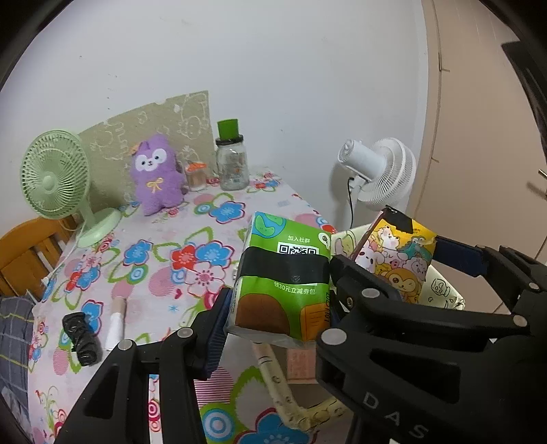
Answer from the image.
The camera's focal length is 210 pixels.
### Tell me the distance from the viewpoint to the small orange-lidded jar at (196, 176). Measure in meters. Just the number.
0.543

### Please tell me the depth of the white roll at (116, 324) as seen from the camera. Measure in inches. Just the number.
9.2

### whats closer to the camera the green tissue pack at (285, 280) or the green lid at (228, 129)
green tissue pack

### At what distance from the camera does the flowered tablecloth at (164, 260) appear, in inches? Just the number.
13.9

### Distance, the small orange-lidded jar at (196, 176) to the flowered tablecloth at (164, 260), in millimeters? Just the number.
287

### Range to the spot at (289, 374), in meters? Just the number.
0.169

